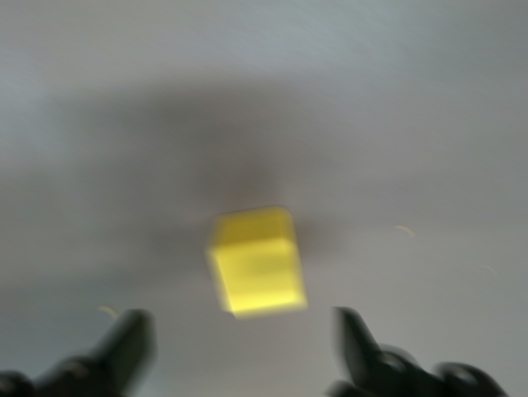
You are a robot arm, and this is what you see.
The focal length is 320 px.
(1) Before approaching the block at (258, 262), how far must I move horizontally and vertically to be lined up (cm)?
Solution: Correction is 0.6 centimeters right and 1.8 centimeters up.
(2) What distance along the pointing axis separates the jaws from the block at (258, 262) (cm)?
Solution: 3.3 centimeters or so.
